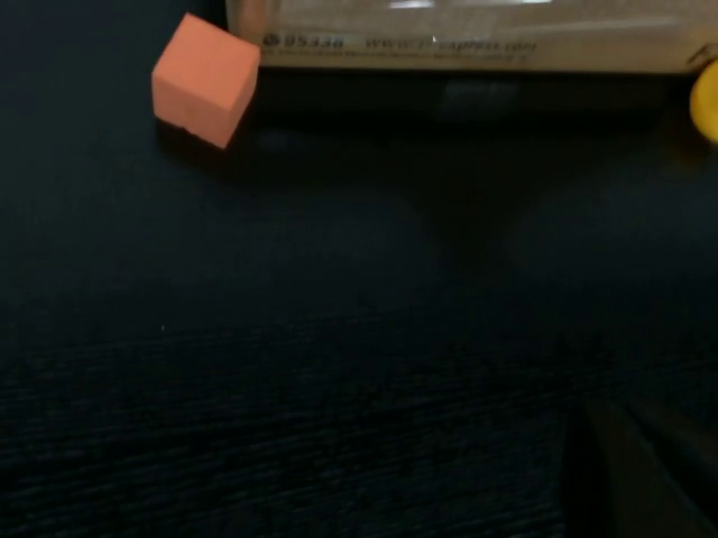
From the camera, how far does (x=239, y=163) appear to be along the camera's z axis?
0.33m

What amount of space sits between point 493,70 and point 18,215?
258 millimetres

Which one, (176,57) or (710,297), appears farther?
(710,297)

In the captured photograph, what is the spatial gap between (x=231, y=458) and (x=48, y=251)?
0.12 metres

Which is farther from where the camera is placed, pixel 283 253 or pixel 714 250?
pixel 714 250

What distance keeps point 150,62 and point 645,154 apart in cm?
27.7

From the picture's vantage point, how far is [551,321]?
1.126 feet

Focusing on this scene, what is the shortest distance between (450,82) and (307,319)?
0.16 metres

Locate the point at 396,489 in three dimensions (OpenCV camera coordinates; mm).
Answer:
(18, 92, 297)

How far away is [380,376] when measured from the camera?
1.027 feet

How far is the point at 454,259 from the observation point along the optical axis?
0.34 meters

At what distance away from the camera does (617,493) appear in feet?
0.27

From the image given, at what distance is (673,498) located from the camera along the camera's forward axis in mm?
81

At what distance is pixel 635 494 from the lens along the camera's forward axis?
0.08m

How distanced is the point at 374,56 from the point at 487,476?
218 millimetres

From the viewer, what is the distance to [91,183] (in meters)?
0.31

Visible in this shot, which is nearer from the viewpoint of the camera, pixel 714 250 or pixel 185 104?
pixel 185 104

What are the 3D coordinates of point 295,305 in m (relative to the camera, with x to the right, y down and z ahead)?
(-0.028, 0.013, 0.315)

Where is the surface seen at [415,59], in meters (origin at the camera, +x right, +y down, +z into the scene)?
(0.033, -0.117, 0.365)

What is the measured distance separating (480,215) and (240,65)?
14.2 cm

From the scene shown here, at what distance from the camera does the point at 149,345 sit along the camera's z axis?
294mm
